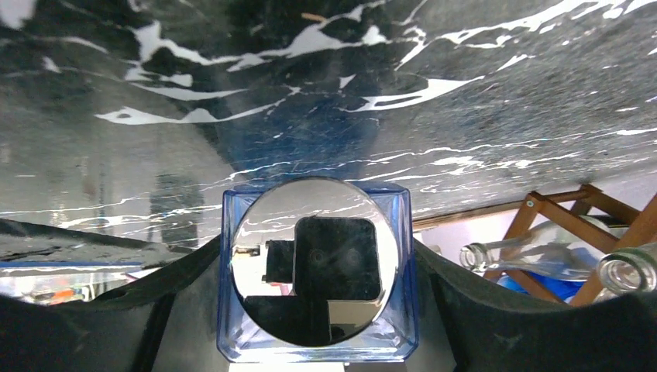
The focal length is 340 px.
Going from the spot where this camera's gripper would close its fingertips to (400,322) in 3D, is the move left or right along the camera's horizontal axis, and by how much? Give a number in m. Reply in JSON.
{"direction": "right", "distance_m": 0.026}

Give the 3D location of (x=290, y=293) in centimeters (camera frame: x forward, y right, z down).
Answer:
(9.5, -0.9, 3.0)

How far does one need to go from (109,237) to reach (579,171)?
37.2 cm

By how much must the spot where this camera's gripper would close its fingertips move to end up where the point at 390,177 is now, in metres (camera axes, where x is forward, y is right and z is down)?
(0.026, 0.038, -0.024)

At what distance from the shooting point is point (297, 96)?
73 mm

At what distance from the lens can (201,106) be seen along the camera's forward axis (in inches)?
2.75

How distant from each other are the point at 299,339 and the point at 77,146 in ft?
0.243

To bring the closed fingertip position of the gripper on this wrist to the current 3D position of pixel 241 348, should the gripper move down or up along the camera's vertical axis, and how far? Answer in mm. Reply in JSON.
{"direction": "down", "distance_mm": 29}

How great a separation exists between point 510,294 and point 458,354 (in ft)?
0.075

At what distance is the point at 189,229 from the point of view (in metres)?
0.227

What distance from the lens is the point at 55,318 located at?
0.159 feet

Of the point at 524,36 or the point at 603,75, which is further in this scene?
the point at 603,75

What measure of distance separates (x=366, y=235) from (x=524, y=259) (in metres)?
0.358

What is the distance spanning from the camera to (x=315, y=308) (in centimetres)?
9.5

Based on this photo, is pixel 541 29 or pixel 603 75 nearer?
pixel 541 29

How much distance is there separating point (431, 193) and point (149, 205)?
0.202 m

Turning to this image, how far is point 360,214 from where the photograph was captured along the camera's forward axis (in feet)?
0.335

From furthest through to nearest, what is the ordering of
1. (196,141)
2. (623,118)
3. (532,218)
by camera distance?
(532,218), (623,118), (196,141)

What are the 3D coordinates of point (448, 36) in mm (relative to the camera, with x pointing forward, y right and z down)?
(60, 23, -28)

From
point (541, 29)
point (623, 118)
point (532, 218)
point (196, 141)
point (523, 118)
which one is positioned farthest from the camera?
point (532, 218)

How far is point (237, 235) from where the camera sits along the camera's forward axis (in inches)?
3.88

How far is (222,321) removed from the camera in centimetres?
9.9

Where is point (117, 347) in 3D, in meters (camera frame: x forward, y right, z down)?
(0.063, -0.039, 0.030)

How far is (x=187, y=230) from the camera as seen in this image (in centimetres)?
23.0

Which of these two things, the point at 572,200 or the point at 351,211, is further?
the point at 572,200

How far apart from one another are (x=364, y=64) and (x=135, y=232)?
0.636 feet

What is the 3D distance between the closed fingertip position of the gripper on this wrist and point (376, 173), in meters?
0.039
